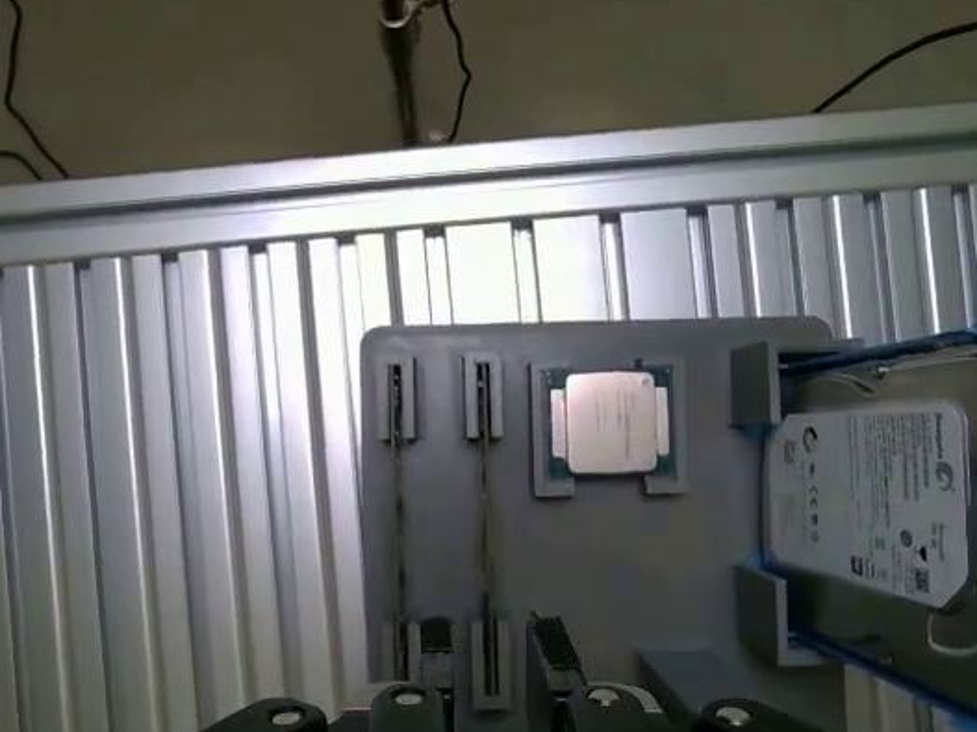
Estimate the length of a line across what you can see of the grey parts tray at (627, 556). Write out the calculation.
Real span ≈ 17.3 cm
Edge pixels: (364, 528), (761, 520)
Span in the image = sqrt((761 - 364)^2 + (528 - 520)^2) = 397 px
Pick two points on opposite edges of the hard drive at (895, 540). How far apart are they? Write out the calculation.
Real span ≈ 10.1 cm
Edge pixels: (895, 354), (895, 677)
Span in the image = 677 - 354 = 323 px
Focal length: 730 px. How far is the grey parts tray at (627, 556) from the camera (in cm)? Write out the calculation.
Distance = focal length * real span / span in the image = 730 * 17.3 / 397 = 31.8 cm
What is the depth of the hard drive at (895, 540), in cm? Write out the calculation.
Distance = focal length * real span / span in the image = 730 * 10.1 / 323 = 22.8 cm
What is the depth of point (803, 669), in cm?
31.5
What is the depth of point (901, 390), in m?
0.220
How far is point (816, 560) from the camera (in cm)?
26.8
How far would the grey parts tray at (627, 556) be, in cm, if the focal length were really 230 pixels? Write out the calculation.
Distance = focal length * real span / span in the image = 230 * 17.3 / 397 = 10.0 cm
